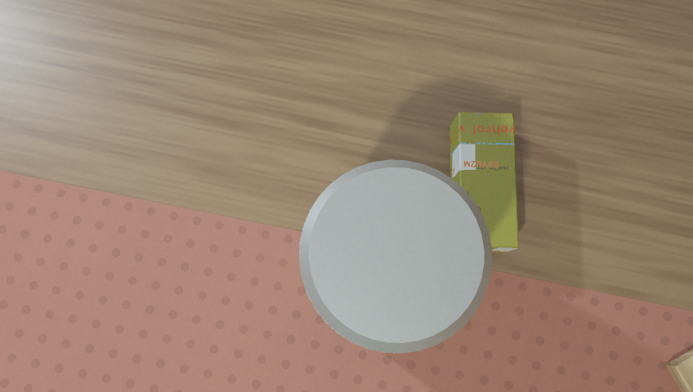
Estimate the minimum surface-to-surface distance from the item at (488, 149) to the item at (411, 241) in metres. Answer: 0.005 metres
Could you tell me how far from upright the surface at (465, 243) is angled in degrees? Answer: 90 degrees
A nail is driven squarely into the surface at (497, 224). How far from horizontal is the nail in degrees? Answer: 90 degrees
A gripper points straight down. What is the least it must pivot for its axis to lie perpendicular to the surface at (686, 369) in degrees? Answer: 0 degrees
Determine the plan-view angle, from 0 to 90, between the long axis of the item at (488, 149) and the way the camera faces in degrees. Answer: 2 degrees
